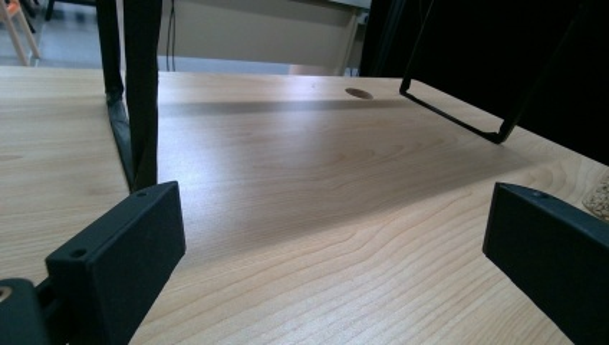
Give an estimate of the distance between point (38, 247) and point (323, 95). Report lengths in cm.
37.4 cm
Estimate how far from the lens point (526, 302) is. Report lengths in cm.
18.9 cm
In this picture, how far from the camera is point (193, 66) (cm)?
148.7 cm
